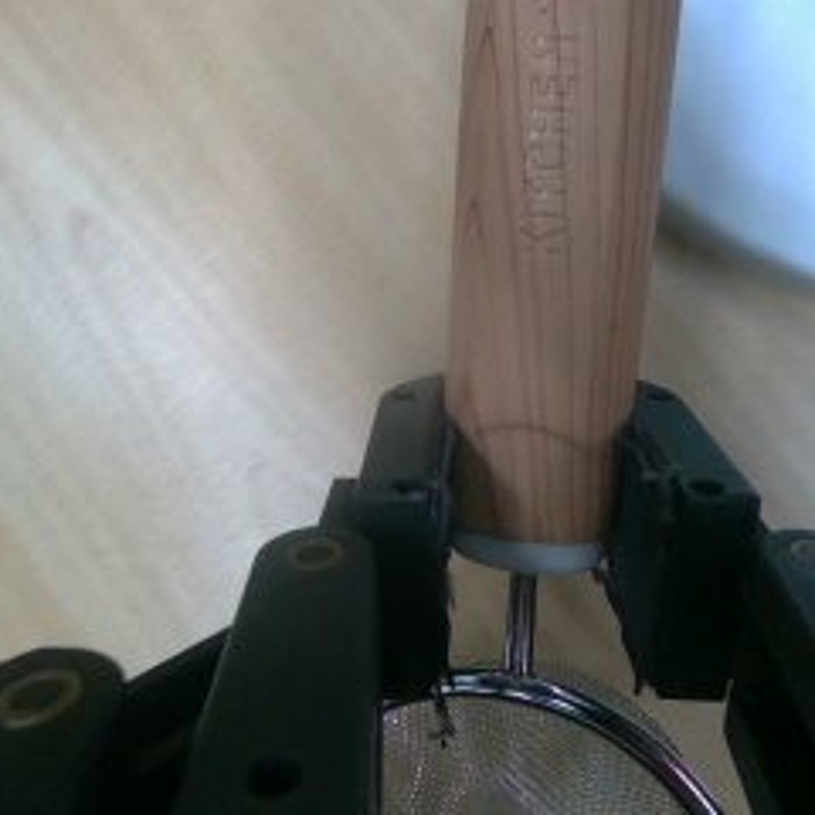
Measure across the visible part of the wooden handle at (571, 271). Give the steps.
Physical size ≈ 2.3 cm
Edge pixels: (454, 262), (647, 277)
Size in the image = √((647 - 454)² + (277 - 262)²) = 194 px
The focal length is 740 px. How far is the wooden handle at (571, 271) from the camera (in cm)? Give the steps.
Depth = focal length × physical size / size in the image = 740 × 2.3 / 194 = 8.8 cm
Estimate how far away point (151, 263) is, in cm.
15.0
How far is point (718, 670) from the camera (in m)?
0.079
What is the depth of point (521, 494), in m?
0.091
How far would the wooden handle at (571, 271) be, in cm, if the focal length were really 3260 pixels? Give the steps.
Depth = focal length × physical size / size in the image = 3260 × 2.3 / 194 = 38.6 cm
